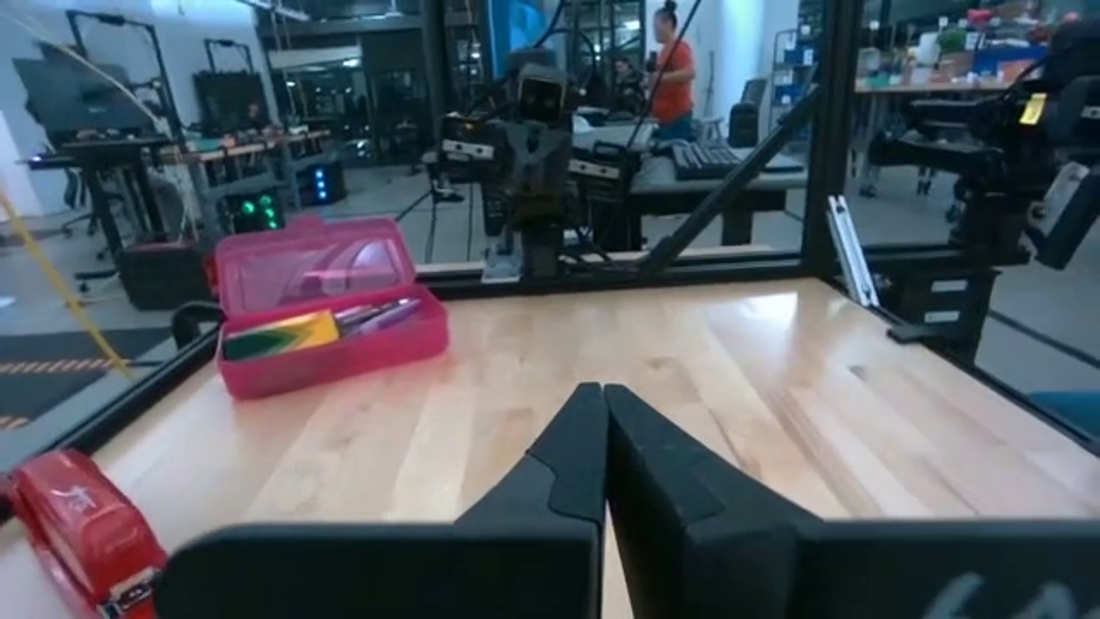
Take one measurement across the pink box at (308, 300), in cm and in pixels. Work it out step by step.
Real span ≈ 20.6 cm
Endpoints: (226, 321), (415, 274)
Span in the image = √((415 - 226)² + (321 - 274)²) = 195 px
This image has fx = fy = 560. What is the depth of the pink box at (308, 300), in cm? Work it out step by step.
Distance = focal length × real span / span in the image = 560 × 20.6 / 195 = 59.2 cm
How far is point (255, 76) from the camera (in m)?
4.319
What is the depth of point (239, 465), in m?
0.405
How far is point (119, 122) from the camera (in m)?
3.401
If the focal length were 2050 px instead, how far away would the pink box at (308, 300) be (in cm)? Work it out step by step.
Distance = focal length × real span / span in the image = 2050 × 20.6 / 195 = 216.6 cm
